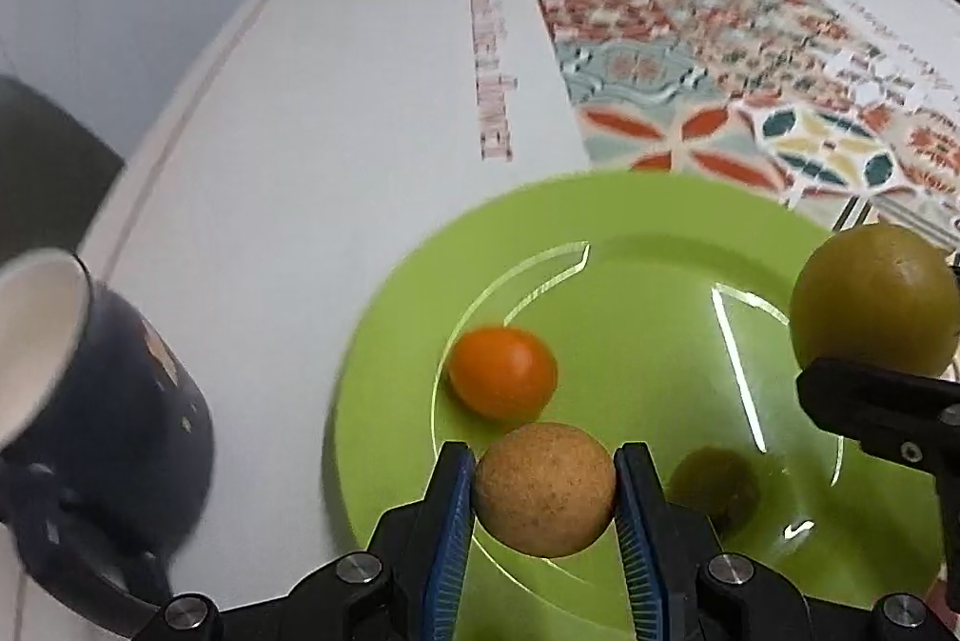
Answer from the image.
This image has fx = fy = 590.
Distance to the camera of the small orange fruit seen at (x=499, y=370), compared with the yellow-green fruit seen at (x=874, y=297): farther.
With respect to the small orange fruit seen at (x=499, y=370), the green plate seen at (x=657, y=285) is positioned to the right in the frame.
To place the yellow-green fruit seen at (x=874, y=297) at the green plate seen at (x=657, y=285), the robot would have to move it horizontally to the left in the image.
